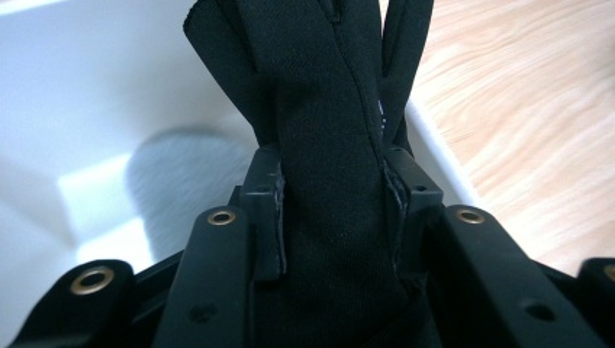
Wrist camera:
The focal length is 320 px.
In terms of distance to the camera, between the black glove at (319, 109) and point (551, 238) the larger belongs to point (551, 238).
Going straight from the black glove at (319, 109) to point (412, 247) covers 4.7 cm.
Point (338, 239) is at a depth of 9.0 cm.
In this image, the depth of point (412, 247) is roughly 8.6 cm.
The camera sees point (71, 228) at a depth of 22.7 cm.
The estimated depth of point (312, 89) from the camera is 9.4 cm.
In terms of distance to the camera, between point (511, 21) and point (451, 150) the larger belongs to point (511, 21).
